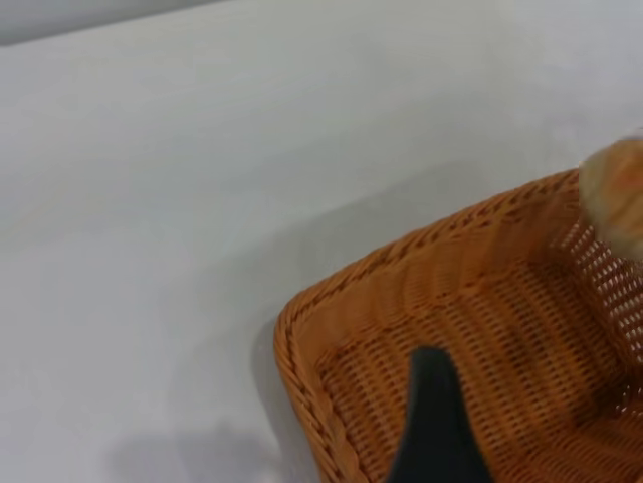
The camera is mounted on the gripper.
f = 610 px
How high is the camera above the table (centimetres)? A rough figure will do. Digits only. 45
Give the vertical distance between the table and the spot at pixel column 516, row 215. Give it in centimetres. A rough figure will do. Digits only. 8
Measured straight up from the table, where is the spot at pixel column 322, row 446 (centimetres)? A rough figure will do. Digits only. 9
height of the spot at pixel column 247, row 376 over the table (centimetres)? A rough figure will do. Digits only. 0
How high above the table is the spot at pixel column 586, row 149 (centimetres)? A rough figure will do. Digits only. 0
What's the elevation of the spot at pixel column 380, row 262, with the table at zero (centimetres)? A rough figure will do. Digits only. 9
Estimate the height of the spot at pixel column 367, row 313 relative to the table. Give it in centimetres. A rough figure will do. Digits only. 4
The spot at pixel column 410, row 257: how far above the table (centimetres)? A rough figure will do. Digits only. 8
